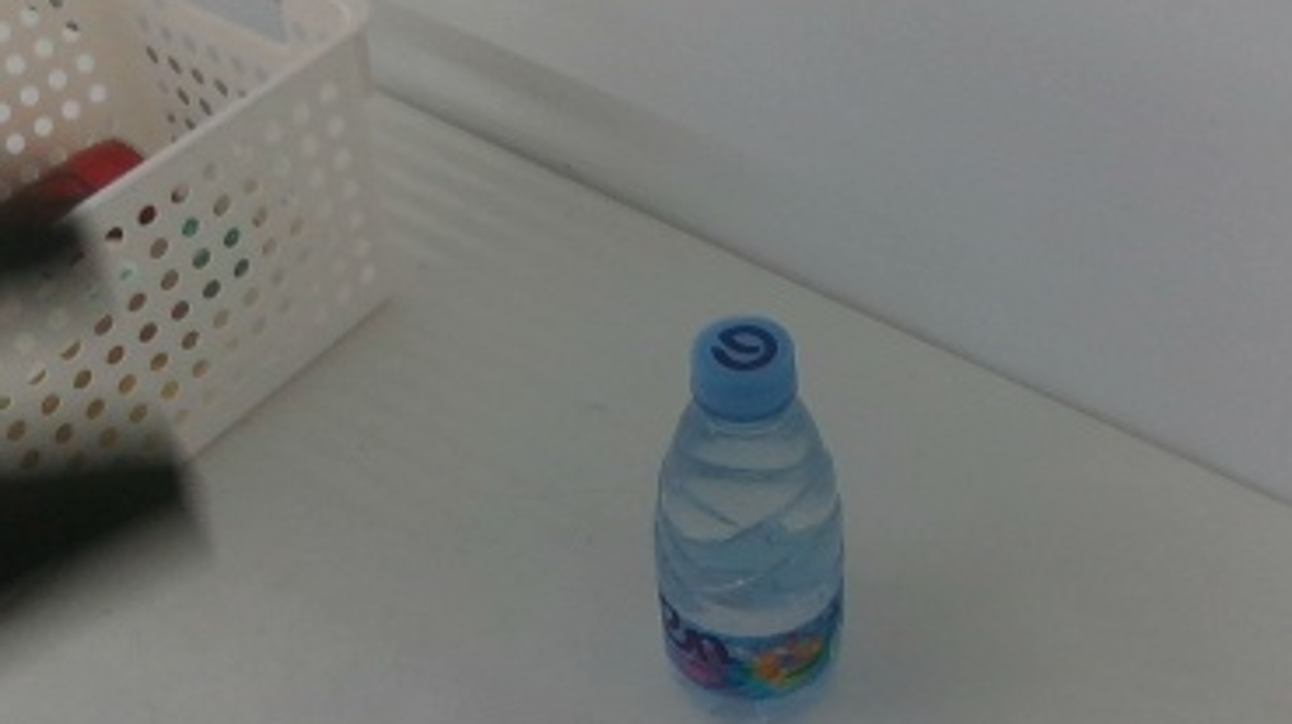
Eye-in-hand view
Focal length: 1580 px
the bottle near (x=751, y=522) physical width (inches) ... 2.4
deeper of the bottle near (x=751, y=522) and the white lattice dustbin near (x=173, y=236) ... white lattice dustbin
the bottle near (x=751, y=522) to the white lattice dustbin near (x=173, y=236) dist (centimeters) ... 25.2
